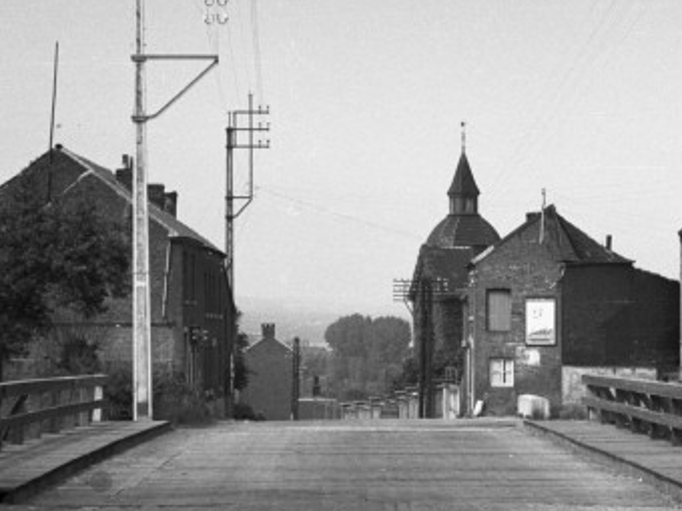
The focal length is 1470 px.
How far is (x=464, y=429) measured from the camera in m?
27.7

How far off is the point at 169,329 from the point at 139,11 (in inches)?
948

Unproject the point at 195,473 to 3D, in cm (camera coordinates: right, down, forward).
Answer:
(-175, 263, 1760)

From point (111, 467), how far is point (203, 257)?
146 feet

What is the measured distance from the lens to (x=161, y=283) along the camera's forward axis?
55182 mm

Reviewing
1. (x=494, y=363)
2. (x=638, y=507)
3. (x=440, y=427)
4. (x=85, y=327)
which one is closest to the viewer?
(x=638, y=507)

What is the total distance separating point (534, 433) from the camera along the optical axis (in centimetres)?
2565

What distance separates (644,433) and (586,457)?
2201 mm

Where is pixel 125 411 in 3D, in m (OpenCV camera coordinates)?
(-6.16, 4.48, 41.94)

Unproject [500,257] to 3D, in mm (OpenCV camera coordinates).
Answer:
(7624, 99, 69920)

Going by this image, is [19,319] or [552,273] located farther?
[552,273]

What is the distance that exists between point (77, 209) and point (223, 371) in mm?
28938

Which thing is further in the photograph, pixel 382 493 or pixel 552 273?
pixel 552 273

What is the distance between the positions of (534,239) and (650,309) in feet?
32.1

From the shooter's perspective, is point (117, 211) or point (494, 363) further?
point (494, 363)

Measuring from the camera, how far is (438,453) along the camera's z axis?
68.2 feet

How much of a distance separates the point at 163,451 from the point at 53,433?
1.67 meters

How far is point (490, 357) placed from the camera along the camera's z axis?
226 ft

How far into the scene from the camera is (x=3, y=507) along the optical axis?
13298 millimetres

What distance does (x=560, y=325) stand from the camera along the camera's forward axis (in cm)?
6575

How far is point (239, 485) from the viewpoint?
1608cm

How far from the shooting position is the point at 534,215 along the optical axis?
72.0 metres

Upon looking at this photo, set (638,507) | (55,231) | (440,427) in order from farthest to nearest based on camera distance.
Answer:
(55,231), (440,427), (638,507)
